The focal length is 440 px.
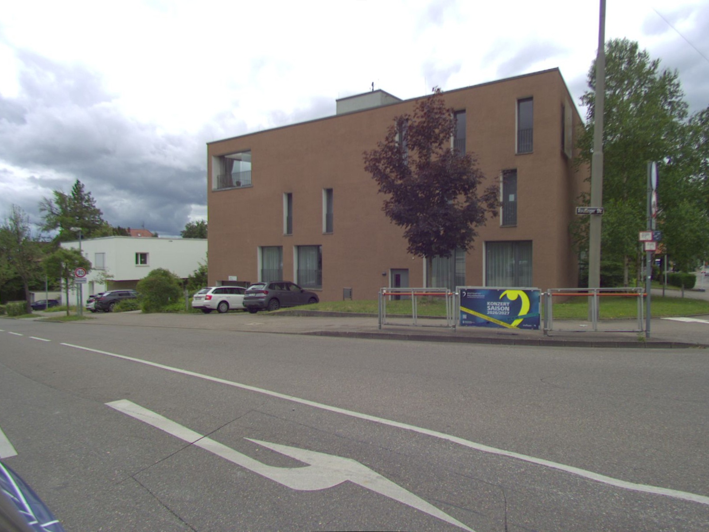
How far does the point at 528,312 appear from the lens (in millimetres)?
9947

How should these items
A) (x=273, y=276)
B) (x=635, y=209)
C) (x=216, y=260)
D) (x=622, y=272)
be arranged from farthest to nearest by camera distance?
(x=216, y=260)
(x=273, y=276)
(x=622, y=272)
(x=635, y=209)

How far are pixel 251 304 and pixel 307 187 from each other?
8.66 metres

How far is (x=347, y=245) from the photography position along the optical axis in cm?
2510

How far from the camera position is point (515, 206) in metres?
20.3

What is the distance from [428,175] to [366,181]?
30.0 feet

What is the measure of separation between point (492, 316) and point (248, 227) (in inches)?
868

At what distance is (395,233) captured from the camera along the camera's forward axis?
23.4 m

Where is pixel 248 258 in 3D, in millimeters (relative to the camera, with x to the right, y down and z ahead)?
(-7057, -483, 29533)

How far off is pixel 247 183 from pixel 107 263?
96.1ft

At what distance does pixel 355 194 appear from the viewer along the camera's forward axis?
81.0 ft

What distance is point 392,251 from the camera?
23481 mm

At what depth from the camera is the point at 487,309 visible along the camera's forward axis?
10305 millimetres

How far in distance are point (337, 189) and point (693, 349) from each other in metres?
19.5

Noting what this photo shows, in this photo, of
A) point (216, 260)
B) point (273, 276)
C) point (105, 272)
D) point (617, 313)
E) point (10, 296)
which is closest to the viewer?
point (617, 313)

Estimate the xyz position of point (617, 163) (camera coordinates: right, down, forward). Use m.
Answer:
(11.61, -4.39, 19.30)

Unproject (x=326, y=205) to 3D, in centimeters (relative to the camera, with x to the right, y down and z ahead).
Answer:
(-164, -347, 2632)

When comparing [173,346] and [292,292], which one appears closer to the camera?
[173,346]

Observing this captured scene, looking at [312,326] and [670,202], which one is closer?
[312,326]

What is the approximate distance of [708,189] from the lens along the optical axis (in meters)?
17.7

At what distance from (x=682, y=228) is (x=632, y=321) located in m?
7.72

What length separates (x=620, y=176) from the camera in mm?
19043

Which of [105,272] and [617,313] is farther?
[105,272]
